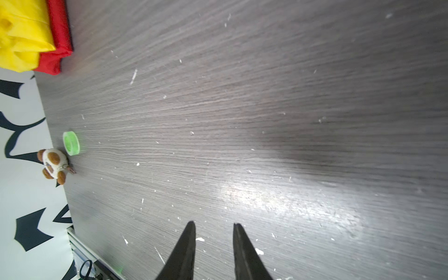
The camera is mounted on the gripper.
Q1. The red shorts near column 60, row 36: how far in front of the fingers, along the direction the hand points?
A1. Only counting the approach direction, the red shorts near column 60, row 36 is forward of the fingertip plane by 9.8 in.

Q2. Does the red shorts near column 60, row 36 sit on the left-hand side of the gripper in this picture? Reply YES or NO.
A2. YES

